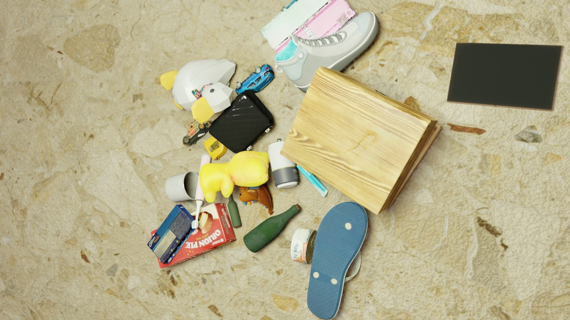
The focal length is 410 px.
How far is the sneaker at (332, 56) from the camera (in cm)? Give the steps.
Edge pixels: (278, 71), (373, 13)
Physical size parallel to the image plane ≈ 27.0 cm
Size in the image = √((373 - 278)² + (71 - 13)²) = 111 px
Depth = focal length × physical size / size in the image = 410 × 27.0 / 111 = 99.7 cm
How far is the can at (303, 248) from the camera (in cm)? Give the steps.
Edge pixels: (305, 228), (299, 262)
Physical size parallel to the image plane ≈ 8.5 cm
Size in the image = √((305 - 299)² + (262 - 228)²) = 35 px
Depth = focal length × physical size / size in the image = 410 × 8.5 / 35 = 99.6 cm
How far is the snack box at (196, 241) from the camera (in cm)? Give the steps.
Edge pixels: (158, 259), (233, 228)
Physical size parallel to the image plane ≈ 23.0 cm
Size in the image = √((233 - 158)² + (259 - 228)²) = 81 px
Depth = focal length × physical size / size in the image = 410 × 23.0 / 81 = 116.4 cm
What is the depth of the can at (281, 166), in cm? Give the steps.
Edge pixels: (277, 139), (288, 187)
Physical size parallel to the image plane ≈ 12.9 cm
Size in the image = √((288 - 277)² + (187 - 139)²) = 49 px
Depth = focal length × physical size / size in the image = 410 × 12.9 / 49 = 107.9 cm
